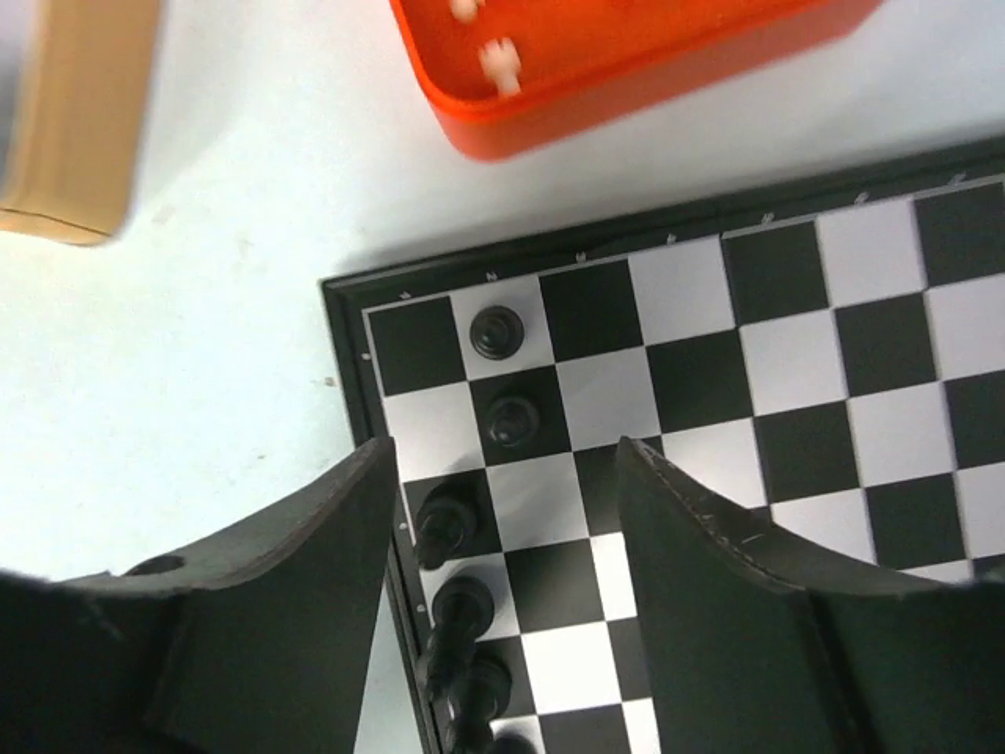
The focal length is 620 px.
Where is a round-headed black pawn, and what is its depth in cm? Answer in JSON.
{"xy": [497, 325], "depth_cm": 23.5}
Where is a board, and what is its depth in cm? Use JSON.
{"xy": [796, 338], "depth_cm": 23.4}
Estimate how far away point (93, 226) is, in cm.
25.6
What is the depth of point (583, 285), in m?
0.239
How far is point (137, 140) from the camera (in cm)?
26.4
